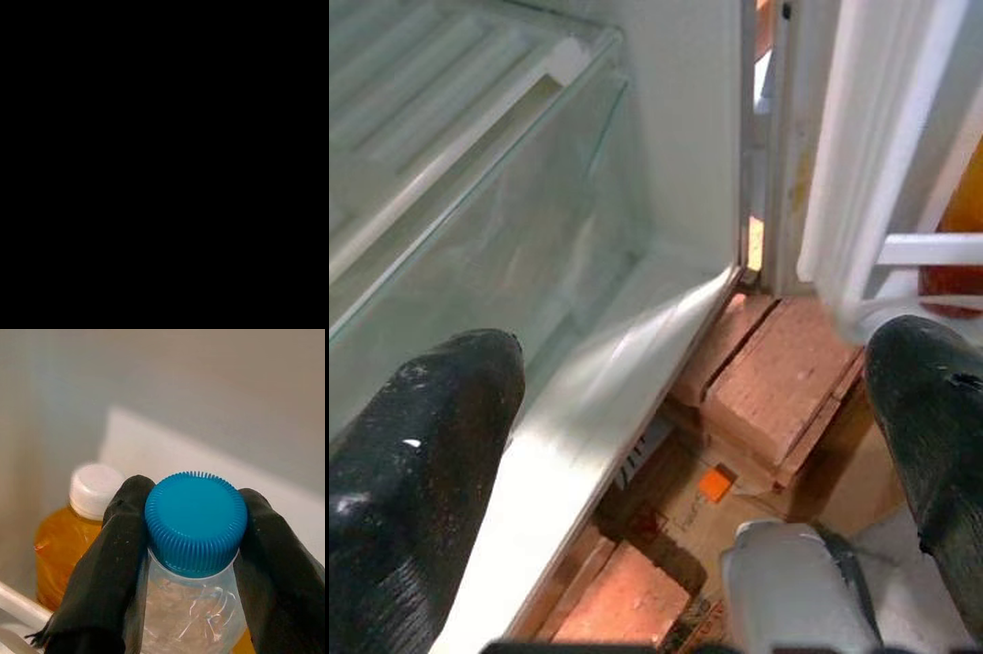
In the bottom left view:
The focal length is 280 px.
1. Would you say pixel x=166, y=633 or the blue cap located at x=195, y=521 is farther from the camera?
pixel x=166, y=633
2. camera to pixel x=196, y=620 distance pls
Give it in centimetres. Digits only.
11.6
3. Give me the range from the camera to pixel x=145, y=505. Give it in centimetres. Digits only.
7.9
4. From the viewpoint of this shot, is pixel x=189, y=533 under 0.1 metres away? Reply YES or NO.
YES
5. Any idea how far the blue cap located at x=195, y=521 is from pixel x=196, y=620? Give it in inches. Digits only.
2.5
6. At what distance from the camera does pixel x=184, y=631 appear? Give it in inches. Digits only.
4.6
